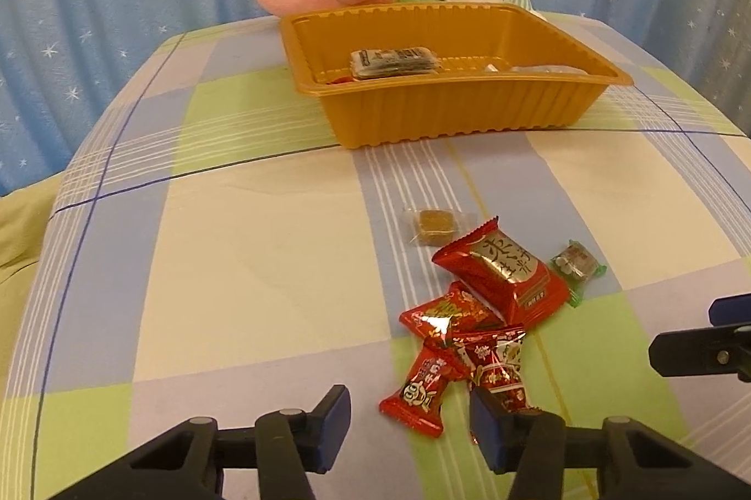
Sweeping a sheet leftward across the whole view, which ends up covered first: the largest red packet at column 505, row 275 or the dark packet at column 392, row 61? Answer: the largest red packet
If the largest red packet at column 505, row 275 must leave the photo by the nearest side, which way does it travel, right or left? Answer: right
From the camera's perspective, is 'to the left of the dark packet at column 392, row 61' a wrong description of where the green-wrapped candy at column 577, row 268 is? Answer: yes
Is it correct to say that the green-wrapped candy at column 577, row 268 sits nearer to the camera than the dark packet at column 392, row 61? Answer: yes
